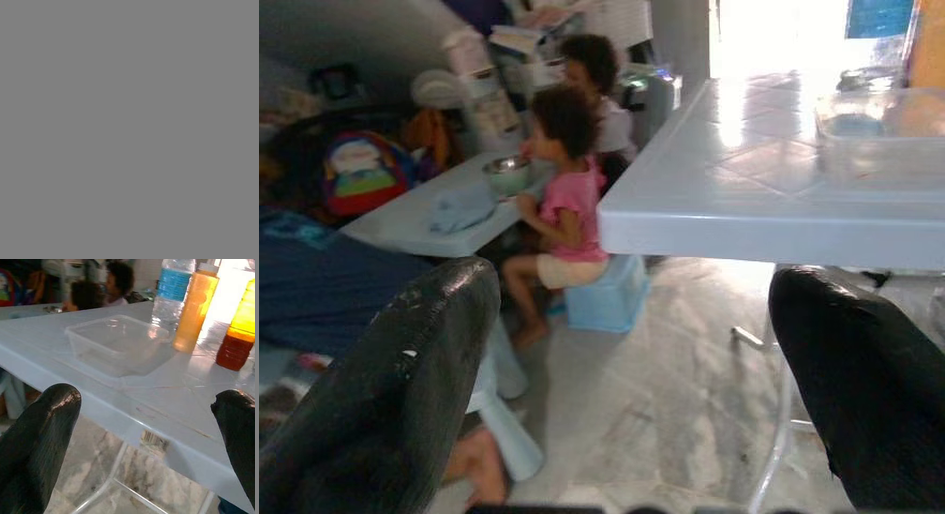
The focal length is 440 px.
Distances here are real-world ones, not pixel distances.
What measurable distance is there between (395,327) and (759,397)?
111.3 centimetres

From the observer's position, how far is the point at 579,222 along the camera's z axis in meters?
1.177

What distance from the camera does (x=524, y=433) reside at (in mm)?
939

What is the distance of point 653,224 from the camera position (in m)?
0.366

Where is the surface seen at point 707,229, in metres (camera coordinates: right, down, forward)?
(0.081, -0.021, 0.351)

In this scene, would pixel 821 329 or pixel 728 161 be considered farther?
pixel 728 161

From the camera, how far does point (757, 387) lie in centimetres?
107.7

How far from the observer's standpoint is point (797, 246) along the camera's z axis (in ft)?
1.080

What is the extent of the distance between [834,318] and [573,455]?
102.4 cm

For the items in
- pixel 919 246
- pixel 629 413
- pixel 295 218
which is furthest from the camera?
pixel 629 413

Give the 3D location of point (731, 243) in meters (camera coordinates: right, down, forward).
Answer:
(0.099, -0.009, 0.347)

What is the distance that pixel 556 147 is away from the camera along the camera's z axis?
3.764ft

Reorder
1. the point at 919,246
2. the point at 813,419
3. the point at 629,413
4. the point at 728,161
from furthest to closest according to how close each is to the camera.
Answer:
the point at 629,413, the point at 728,161, the point at 919,246, the point at 813,419

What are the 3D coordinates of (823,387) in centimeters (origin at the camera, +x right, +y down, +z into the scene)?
(3.9, 2.4, 7.9)

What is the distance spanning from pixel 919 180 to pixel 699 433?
79.0cm

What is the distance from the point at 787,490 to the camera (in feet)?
2.812

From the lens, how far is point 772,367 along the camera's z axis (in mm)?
1123

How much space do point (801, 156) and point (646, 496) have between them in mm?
750

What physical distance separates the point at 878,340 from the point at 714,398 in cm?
108.1

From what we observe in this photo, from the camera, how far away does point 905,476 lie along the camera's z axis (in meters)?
0.060

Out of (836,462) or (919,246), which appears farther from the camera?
(919,246)

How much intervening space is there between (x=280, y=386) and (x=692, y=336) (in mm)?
961

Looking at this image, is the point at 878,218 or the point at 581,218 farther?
the point at 581,218
